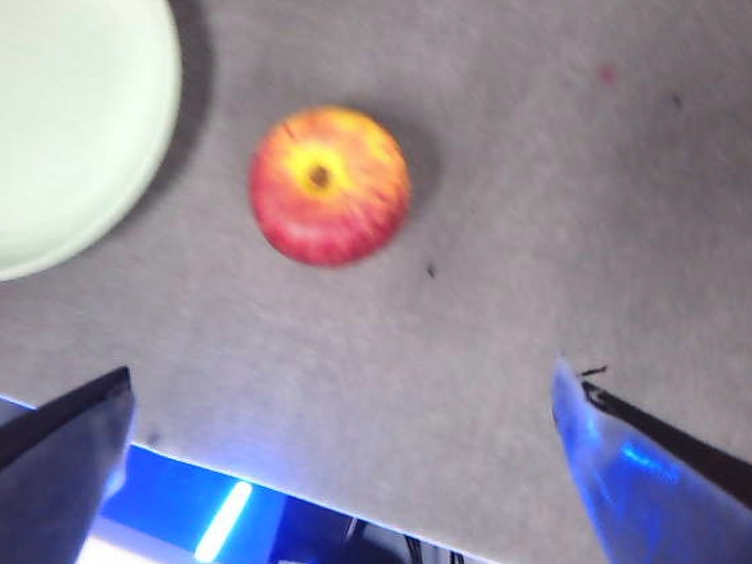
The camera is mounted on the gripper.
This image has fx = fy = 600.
From fingertips to the apple, what's the distance?
a. 286 millimetres
b. 134 millimetres
c. 63 millimetres
Answer: b
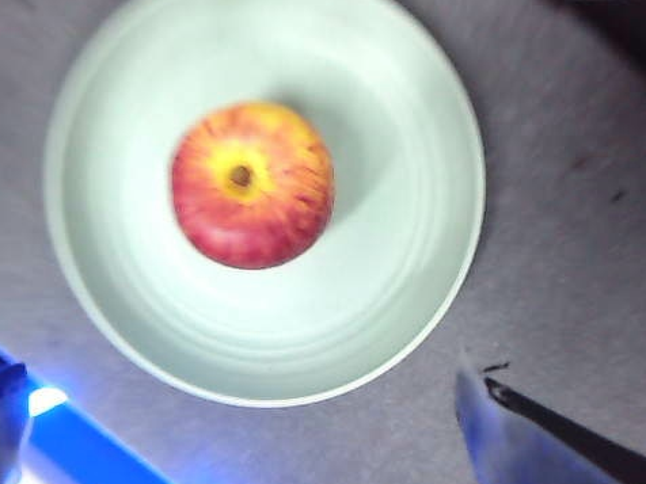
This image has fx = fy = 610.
From fingertips to the apple, what's the distance?
a. 37 millimetres
b. 67 millimetres
c. 121 millimetres
Answer: c
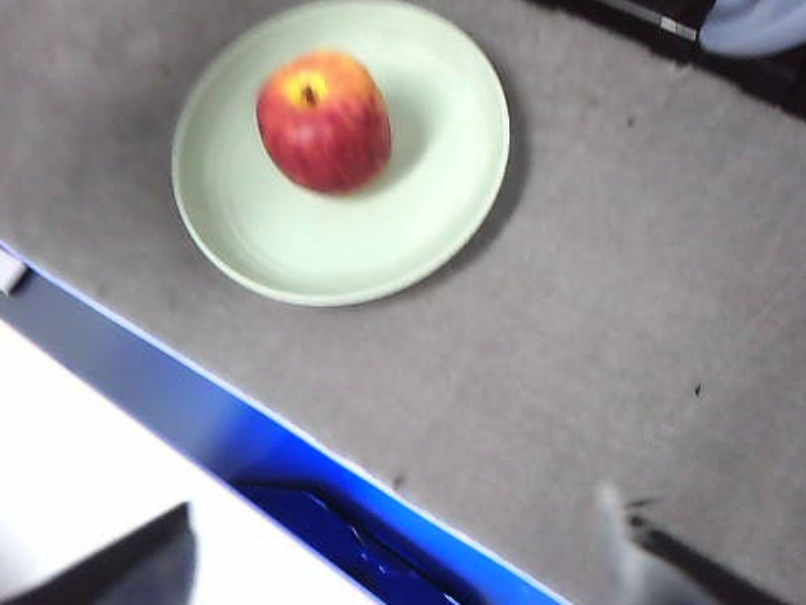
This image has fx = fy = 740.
From fingertips to the apple, what's the distance?
a. 122 millimetres
b. 191 millimetres
c. 300 millimetres
Answer: c
